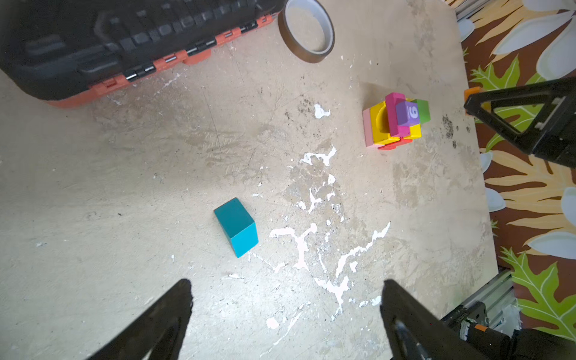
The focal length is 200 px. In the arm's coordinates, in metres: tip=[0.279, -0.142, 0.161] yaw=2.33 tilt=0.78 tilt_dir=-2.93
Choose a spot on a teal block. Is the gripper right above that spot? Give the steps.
Teal block: at (237, 227)
Going straight down, the gripper lands at: (222, 249)
Offset right in the image ≈ 0.009 m
Offset up in the image ≈ 0.024 m
Image right, in the arm's axes = (cos(yaw), sin(yaw)) = (cos(2.33), sin(2.33)) = (-0.688, 0.725)
Image up, in the arm's axes = (-sin(yaw), cos(yaw)) = (-0.725, -0.688)
Move = offset right · image right + offset up · image up = 0.009 · (-0.688, 0.725) + 0.024 · (-0.725, -0.688) = (-0.024, -0.010) m
Target = tip + move = (0.279, -0.142) + (-0.024, -0.010) = (0.255, -0.152) m
Length of the move = √((-0.024)² + (-0.010)²) = 0.026 m
Lined up (within 0.02 m)? 0.026 ≥ 0.02, so no
